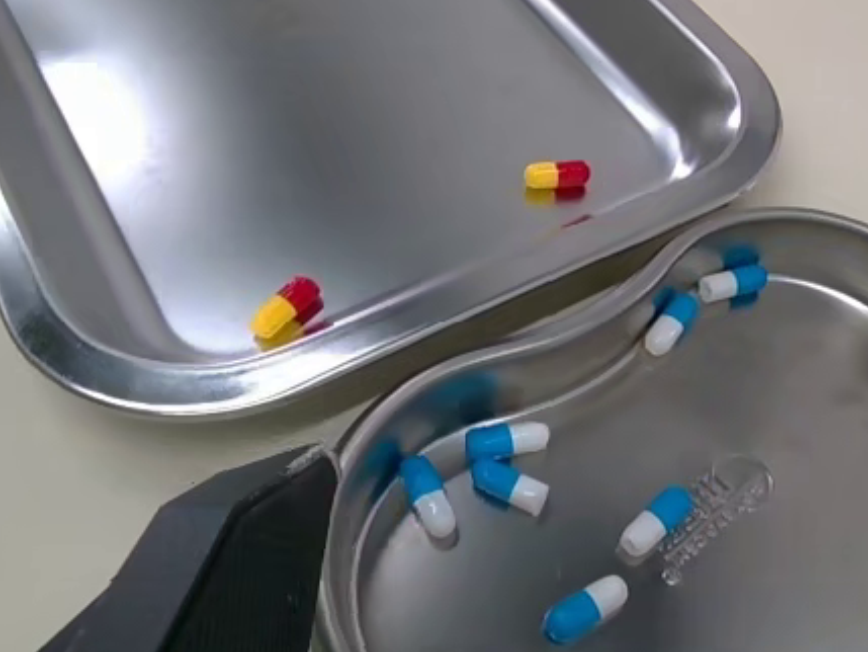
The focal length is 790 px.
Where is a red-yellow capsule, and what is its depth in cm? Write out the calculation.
Location: (571, 175)
Edges: (524, 177), (589, 173)
Apparent size = √((589 - 524)² + (177 - 173)²) = 65 px
True size ≈ 1.9 cm
Depth = focal length · true size / apparent size = 790 · 1.9 / 65 = 23.1 cm
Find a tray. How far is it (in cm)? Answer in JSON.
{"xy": [179, 124], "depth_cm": 23.3}
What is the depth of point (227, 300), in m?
0.205
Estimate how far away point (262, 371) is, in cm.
16.8
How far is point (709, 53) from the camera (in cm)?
23.6
